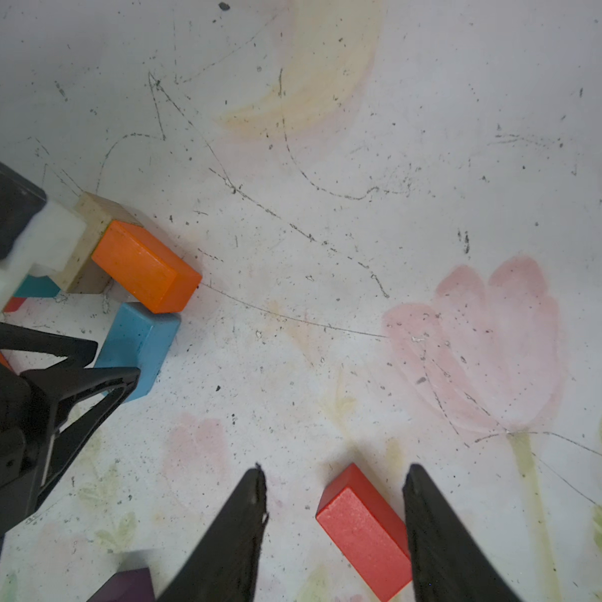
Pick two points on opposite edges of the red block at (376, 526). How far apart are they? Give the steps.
True size ≈ 3.7 cm
Edge pixels: (343, 553), (395, 512)
Size in pixels = √((395 − 343)² + (553 − 512)²) = 66 px
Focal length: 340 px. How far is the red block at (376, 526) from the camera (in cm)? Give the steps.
Depth = focal length × true size ÷ size in pixels = 340 × 3.7 ÷ 66 = 19.1 cm
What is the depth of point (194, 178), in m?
0.246
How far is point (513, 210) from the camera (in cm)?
20.8
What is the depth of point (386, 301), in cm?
22.0
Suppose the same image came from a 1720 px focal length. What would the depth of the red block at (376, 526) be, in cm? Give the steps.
Depth = focal length × true size ÷ size in pixels = 1720 × 3.7 ÷ 66 = 96.4 cm
